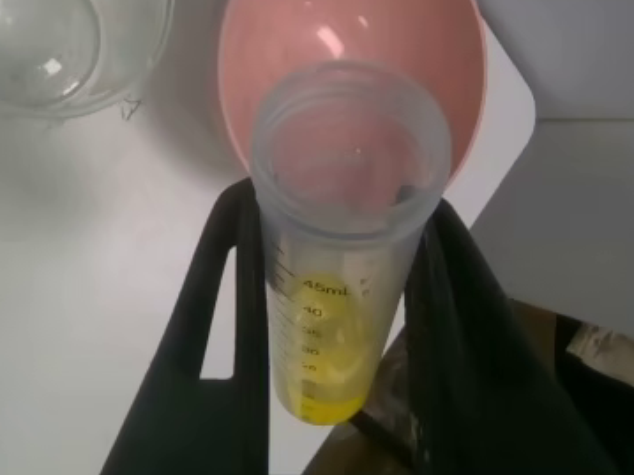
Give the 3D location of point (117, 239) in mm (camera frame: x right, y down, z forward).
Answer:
(-104, 1, 293)

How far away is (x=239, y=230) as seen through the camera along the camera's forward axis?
0.371 feet

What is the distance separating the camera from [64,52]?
26.3 centimetres

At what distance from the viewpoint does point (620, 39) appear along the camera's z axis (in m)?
0.34

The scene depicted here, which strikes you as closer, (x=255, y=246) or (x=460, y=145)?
(x=255, y=246)

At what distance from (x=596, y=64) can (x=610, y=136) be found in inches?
2.78

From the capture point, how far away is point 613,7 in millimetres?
328

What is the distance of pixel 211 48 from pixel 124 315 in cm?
15.0

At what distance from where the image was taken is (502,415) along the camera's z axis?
7.7cm

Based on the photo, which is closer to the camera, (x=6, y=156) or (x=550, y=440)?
(x=550, y=440)

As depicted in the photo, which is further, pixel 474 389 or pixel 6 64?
pixel 6 64

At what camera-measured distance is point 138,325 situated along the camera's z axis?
0.31 meters

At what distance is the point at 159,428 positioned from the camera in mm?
74

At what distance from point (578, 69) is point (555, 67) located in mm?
15

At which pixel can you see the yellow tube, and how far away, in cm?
(339, 256), 10.2 cm

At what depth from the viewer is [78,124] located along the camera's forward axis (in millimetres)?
274

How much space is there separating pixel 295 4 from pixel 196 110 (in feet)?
0.25

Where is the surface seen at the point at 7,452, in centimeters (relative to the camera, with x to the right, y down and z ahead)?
(-15.8, 11.0, 28.4)
